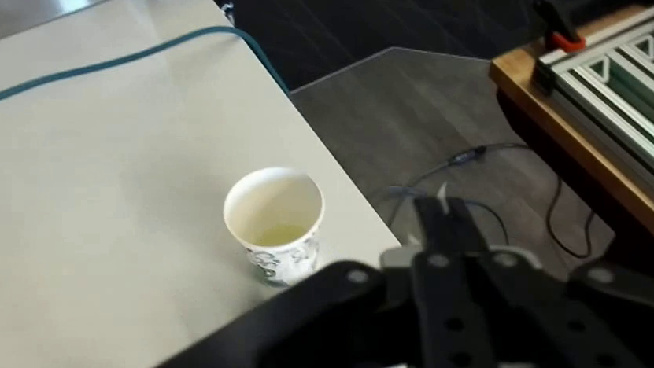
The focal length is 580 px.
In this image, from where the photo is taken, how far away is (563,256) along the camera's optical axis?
60.55 inches

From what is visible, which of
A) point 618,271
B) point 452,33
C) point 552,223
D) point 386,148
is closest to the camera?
point 618,271

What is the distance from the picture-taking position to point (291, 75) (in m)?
1.98

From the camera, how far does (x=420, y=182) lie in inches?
66.94

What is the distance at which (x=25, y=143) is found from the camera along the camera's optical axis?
721mm

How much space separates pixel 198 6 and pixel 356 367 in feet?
2.69

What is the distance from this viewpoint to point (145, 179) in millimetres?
674

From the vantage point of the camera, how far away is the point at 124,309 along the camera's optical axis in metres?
0.58

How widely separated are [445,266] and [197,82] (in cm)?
68.5

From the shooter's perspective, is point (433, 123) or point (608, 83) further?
point (433, 123)

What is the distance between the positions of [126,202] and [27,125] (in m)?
0.20

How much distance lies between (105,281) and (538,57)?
23.84 inches

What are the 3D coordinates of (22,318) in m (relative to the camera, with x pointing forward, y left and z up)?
(0.581, 0.305, -0.135)

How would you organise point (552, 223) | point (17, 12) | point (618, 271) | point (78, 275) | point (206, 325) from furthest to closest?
point (552, 223) → point (17, 12) → point (78, 275) → point (206, 325) → point (618, 271)

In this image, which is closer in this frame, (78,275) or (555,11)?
(78,275)

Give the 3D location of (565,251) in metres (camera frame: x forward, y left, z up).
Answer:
(1.547, -0.640, -0.181)

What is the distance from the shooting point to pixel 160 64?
790 millimetres

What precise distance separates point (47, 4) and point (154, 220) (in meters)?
0.42

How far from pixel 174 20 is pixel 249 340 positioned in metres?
0.82

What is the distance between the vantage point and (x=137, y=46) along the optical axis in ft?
2.68

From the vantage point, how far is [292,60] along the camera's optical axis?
6.635 ft

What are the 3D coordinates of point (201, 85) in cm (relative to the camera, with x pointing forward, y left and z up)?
(76.1, 16.4, 13.0)

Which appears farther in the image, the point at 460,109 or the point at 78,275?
the point at 460,109
